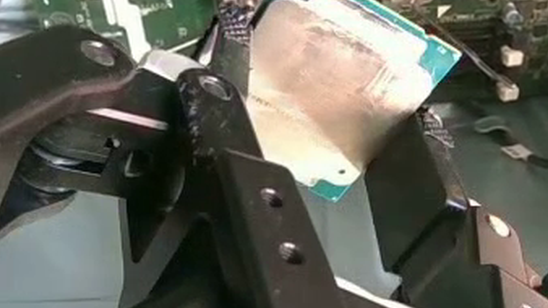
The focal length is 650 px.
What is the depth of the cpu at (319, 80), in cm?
15.5
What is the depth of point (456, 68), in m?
0.33
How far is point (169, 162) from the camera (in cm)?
10.8
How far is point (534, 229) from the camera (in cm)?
26.9
